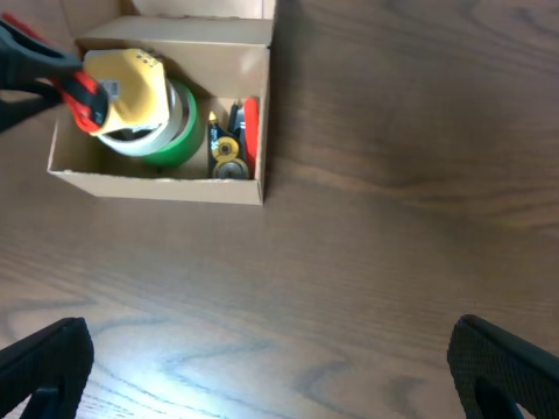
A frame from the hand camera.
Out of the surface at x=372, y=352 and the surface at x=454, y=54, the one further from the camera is the surface at x=454, y=54.
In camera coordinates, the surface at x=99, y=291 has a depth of 40.4 centimetres.
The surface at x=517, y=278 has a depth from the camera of 41.5 centimetres.
